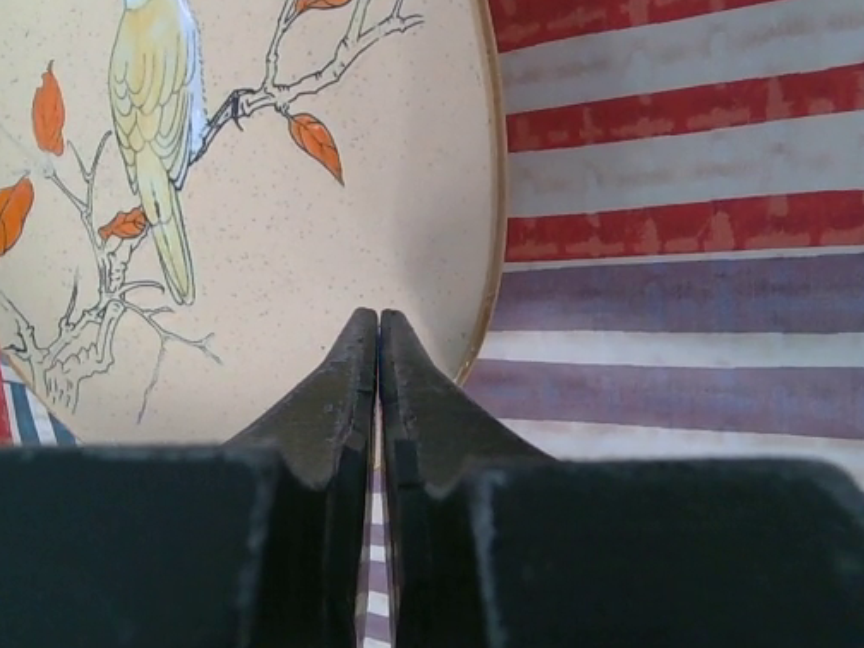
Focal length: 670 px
1. I need the distance between the fingertips and the plate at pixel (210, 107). Use inches. Leave out the unit.
3.2
